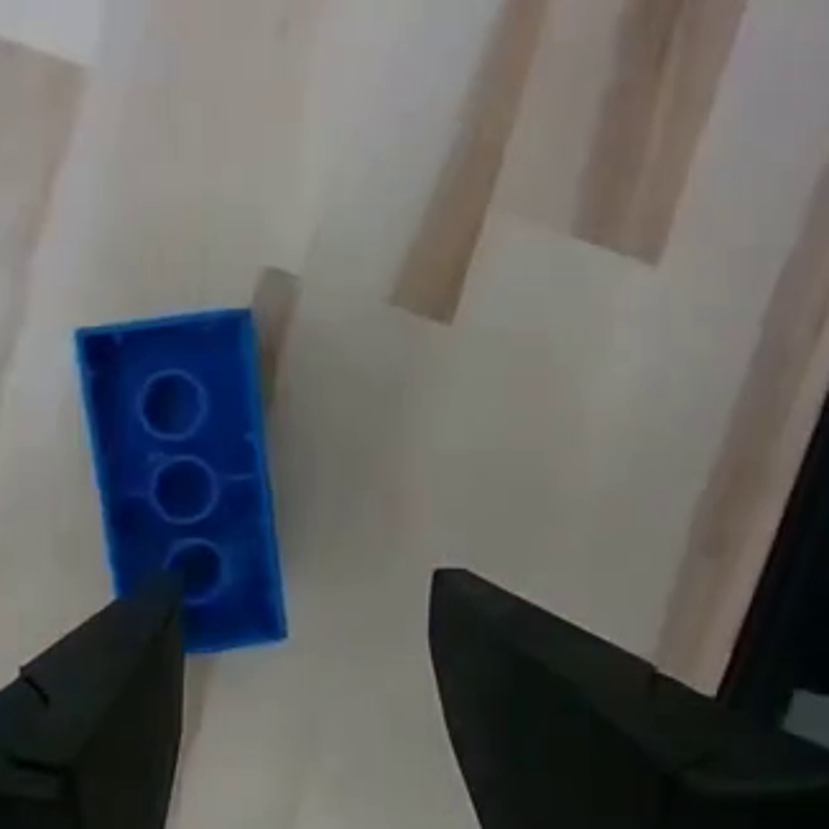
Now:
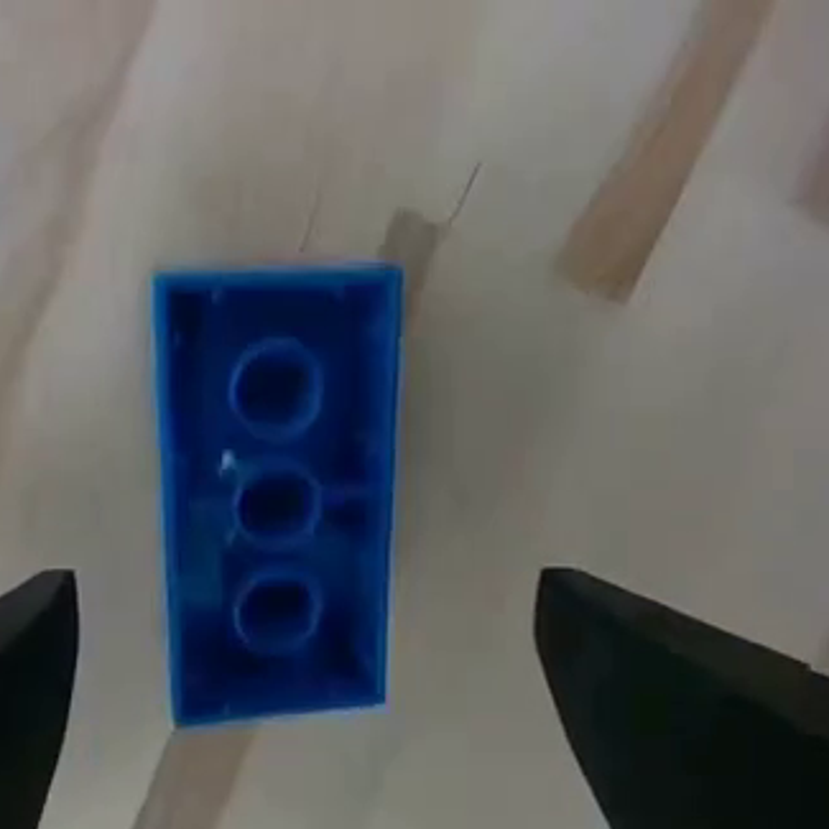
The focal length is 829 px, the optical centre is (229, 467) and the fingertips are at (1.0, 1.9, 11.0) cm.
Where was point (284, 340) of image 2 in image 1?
[173, 367]
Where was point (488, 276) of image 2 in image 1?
[341, 311]
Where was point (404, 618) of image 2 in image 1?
[301, 578]
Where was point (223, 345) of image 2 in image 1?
[129, 375]
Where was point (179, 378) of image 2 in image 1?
[99, 402]
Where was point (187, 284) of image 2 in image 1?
[96, 332]
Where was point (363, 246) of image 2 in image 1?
[240, 298]
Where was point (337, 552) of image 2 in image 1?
[237, 525]
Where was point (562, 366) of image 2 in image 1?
[409, 373]
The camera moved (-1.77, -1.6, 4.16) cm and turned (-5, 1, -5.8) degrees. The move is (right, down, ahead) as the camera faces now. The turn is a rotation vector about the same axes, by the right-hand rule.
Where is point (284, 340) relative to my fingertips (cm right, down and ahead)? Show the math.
Same point in image 1: (173, 367)
Lens distortion: small
Corrected for the turn = (173, 367) rotated by (5, -1, 5.8) degrees = (172, 287)
Shift in x = 172 - 284 = -112 px
Pixels from centre = 172 - 229 = -57 px
Depth = (focal length * move right - pixels from centre * move ahead) / shift = (829 * (-1.77) - (-57) * 4.16) / (-112) = (-1467.33 - (-237.12)) / (-112) = -1230.21 / (-112) = 11.0 cm
Right of the camera = (x - centre x) * depth / focal length = (284 - 229) * 11.0 / 829 = 0.7 cm
Down from the camera = (y - centre y) * depth / focal length = (340 - 467) * 11.0 / 829 = -1.7 cm
Offset = (right, down, depth) - fingertips = (0.7, -1.7, 11.0) - (1.0, 1.9, 11.0) = (-0.3, -3.6, 0.0) cm
If I closed now, would that point be between the fingertips? no
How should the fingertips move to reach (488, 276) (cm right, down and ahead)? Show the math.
Same point in image 1: (341, 311)
Lens distortion: small
Corrected for the turn = (341, 311) rotated by (5, -1, 5.8) degrees = (348, 247)
Shift in x = 348 - 488 = -140 px
Pixels from centre = 348 - 229 = 119 px
Depth = (focal length * move right - pixels from centre * move ahead) / shift = (829 * (-1.77) - 119 * 4.16) / (-140) = (-1467.33 - 495.04) / (-140) = -1962.37 / (-140) = 14.0 cm
Right of the camera = (x - centre x) * depth / focal length = (488 - 229) * 14.0 / 829 = 4.4 cm
Down from the camera = (y - centre y) * depth / focal length = (276 - 467) * 14.0 / 829 = -3.2 cm
Offset = (right, down, depth) - fingertips = (4.4, -3.2, 14.0) - (1.0, 1.9, 11.0) = (3.4, -5.1, 3.0) cm
If I closed now, would that point be between the fingertips? no
